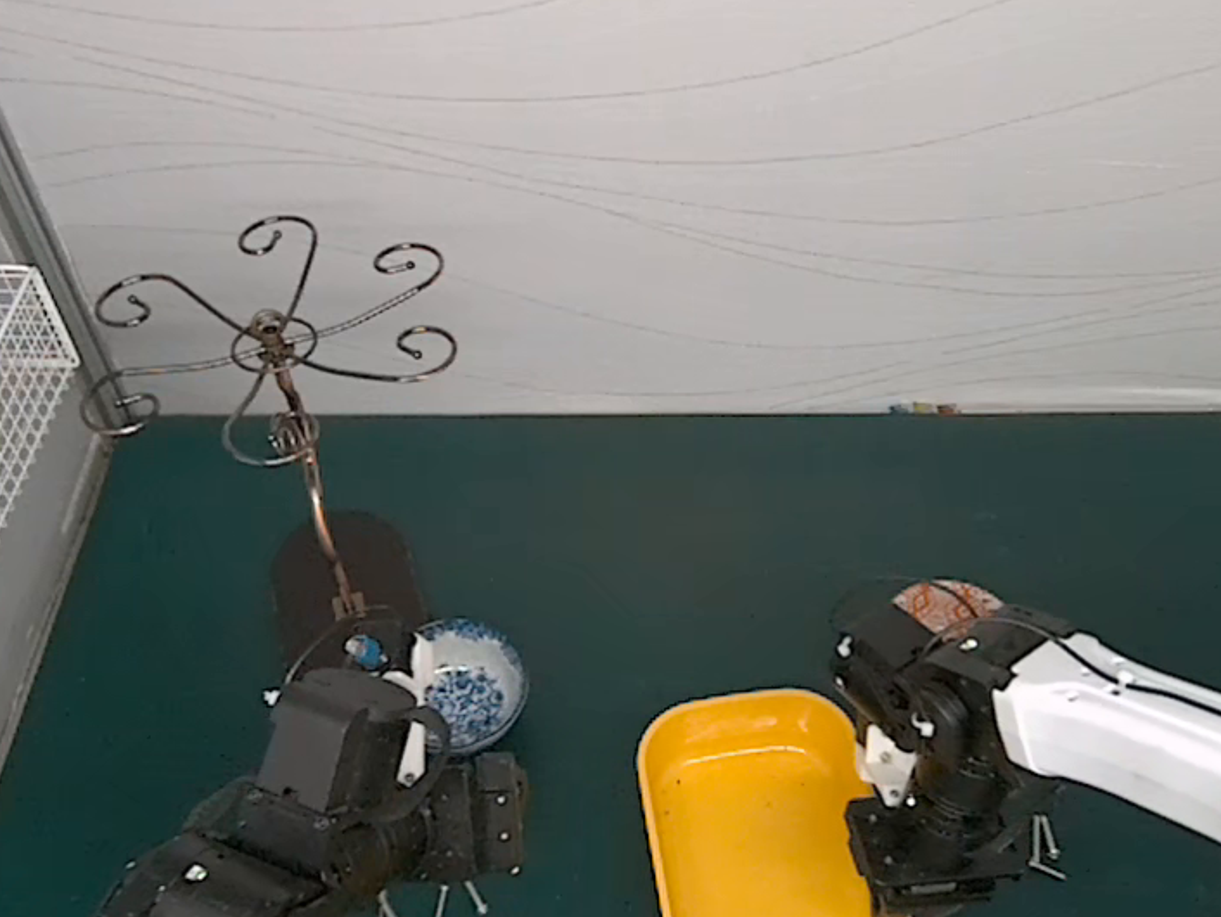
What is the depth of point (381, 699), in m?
0.620
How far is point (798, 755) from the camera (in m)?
0.977
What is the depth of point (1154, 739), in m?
0.581
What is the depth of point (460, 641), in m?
1.017
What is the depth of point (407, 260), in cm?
87.1
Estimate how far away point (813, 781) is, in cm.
97.2
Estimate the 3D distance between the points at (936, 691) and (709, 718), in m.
0.295
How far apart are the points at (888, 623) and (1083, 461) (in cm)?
52.3
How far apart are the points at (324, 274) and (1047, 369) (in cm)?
70.5
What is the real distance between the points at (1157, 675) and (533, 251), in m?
0.700
